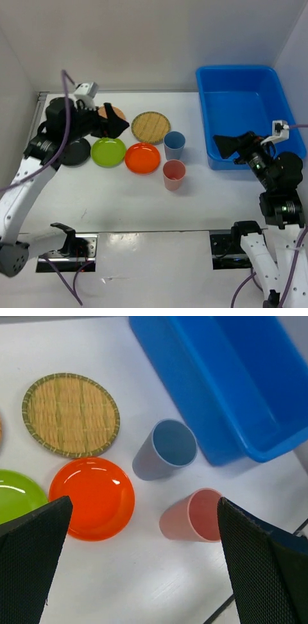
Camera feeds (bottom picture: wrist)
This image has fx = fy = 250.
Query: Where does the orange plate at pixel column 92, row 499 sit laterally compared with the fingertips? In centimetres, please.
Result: 10.3 centimetres left
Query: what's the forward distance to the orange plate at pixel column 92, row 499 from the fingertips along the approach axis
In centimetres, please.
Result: 16.6 centimetres
